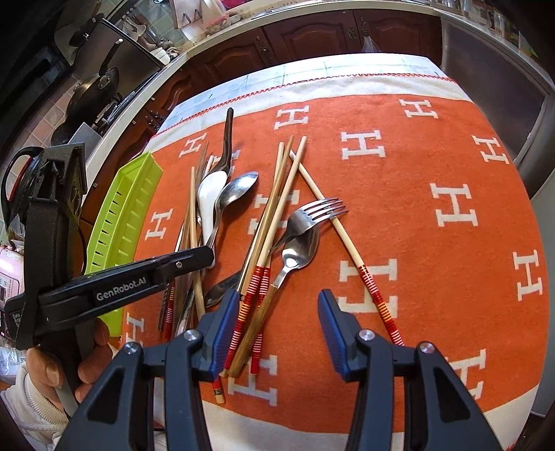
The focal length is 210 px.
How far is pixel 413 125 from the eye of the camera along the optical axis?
0.184 metres

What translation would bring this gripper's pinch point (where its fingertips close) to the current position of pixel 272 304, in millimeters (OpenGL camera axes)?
(-6, -16, -37)

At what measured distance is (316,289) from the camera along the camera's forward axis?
0.523ft

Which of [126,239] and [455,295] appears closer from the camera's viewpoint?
[455,295]

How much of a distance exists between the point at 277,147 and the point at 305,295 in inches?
6.74

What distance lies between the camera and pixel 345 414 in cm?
11.2

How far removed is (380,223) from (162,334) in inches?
9.63

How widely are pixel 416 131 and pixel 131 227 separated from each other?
0.391 m

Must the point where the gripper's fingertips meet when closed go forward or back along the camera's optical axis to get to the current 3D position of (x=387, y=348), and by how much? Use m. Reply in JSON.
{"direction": "back", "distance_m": 0.066}

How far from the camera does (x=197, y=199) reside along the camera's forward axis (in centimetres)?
22.9

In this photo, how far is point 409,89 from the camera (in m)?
0.208

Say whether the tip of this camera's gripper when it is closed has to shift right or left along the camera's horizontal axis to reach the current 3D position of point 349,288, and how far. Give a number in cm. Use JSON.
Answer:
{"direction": "right", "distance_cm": 5.3}

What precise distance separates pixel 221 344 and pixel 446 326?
0.153 metres

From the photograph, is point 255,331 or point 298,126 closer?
point 255,331

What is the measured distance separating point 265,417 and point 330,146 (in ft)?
0.876

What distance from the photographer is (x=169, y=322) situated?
0.623 feet

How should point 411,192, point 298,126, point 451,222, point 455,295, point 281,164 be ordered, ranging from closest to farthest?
point 455,295, point 451,222, point 411,192, point 281,164, point 298,126

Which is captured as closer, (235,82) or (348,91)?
(348,91)

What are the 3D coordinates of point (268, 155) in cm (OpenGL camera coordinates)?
(-1.2, 9.7, -23.4)

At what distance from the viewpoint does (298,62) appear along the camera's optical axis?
34.1 centimetres

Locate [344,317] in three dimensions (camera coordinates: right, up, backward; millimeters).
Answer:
(30, -35, -88)

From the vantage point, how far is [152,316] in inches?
8.10

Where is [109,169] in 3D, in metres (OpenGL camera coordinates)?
(-0.455, 0.187, -0.415)

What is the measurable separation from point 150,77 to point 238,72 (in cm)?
38.8

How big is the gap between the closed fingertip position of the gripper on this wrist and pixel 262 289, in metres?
0.043

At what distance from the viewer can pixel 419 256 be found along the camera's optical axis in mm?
139

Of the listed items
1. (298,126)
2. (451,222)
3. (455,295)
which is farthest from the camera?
(298,126)
